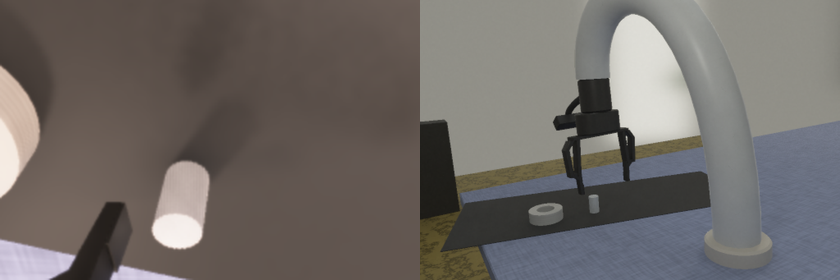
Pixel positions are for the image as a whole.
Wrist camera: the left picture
How far away is the cap at [182, 205] from the hand's fingertips?
A) 3.7 centimetres
B) 7.2 centimetres
C) 5.1 centimetres

A

